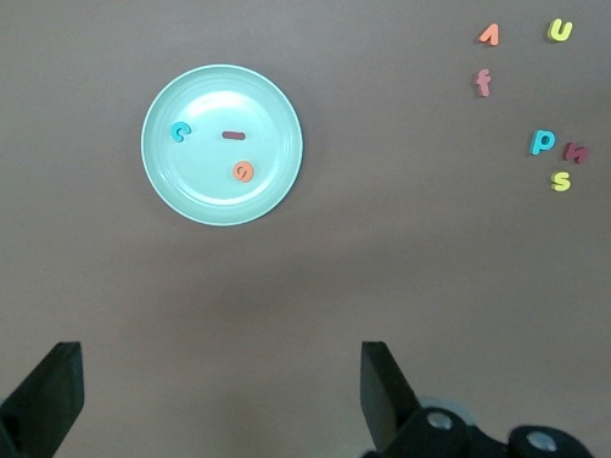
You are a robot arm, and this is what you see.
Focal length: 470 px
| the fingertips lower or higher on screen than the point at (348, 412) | higher |
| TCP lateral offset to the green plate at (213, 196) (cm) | 4.1 to the left |
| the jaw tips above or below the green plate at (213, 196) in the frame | below |
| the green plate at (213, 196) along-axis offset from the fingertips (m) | 0.438 |
